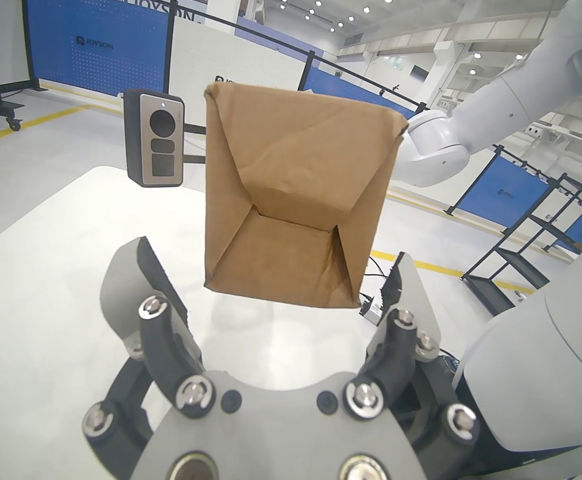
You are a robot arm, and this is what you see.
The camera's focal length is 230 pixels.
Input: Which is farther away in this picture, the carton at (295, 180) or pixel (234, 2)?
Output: pixel (234, 2)
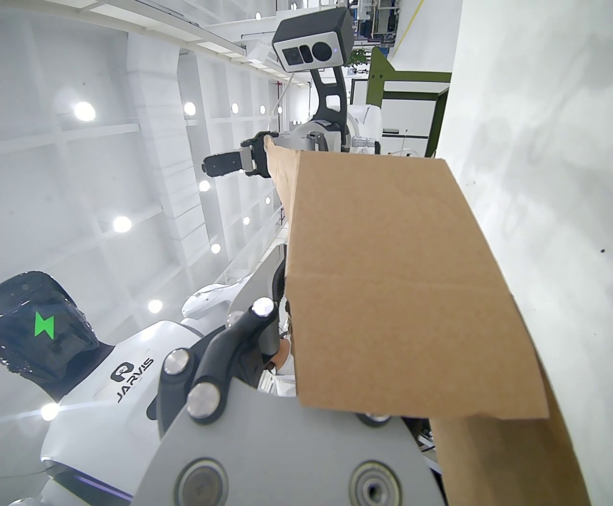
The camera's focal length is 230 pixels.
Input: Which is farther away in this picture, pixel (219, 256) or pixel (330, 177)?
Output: pixel (219, 256)
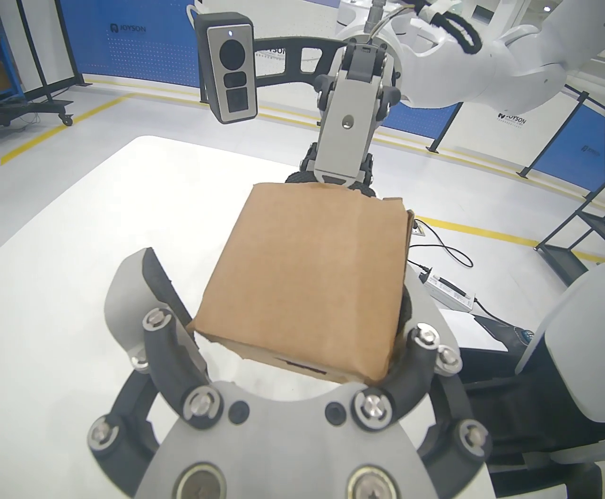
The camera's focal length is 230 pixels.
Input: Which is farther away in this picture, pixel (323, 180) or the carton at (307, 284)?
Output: pixel (323, 180)
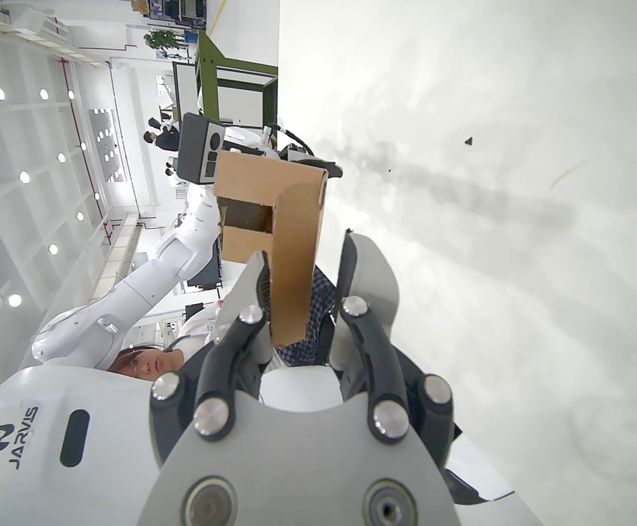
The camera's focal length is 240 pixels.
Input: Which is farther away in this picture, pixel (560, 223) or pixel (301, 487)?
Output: pixel (560, 223)
